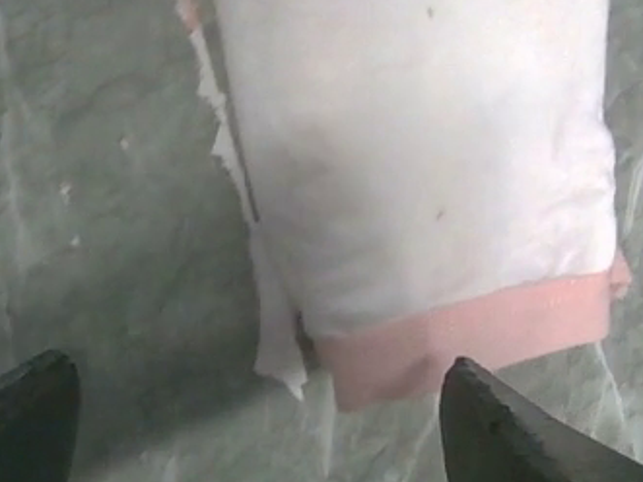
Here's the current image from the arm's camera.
* **the spot at pixel x=490, y=121 z distance from camera:** 0.165 m
* **the spot at pixel x=43, y=210 z distance from camera:** 0.145 m
* **the spot at pixel x=504, y=63 z distance from camera:** 0.164 m
* **the spot at pixel x=76, y=32 z distance from camera:** 0.142 m
* **the spot at pixel x=173, y=381 z distance from camera:** 0.164 m
* **the spot at pixel x=523, y=47 z distance from camera:** 0.164 m
* **depth to the spot at pixel x=263, y=127:** 0.156 m
